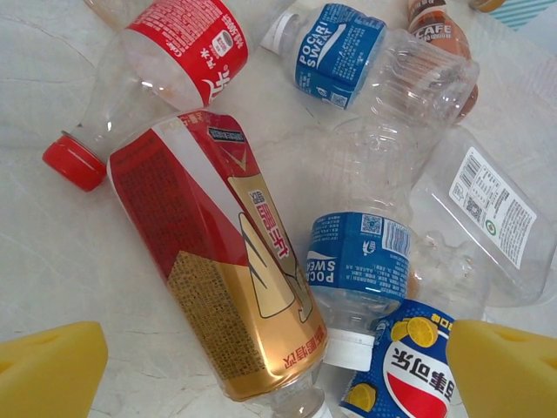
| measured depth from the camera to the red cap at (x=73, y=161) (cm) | 17 |
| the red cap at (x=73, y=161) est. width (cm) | 2 |
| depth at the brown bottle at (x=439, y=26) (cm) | 30 |
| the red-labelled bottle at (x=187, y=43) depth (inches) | 7 |
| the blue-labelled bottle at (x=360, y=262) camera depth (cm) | 19 |
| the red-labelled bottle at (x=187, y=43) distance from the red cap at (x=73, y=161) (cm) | 9 |
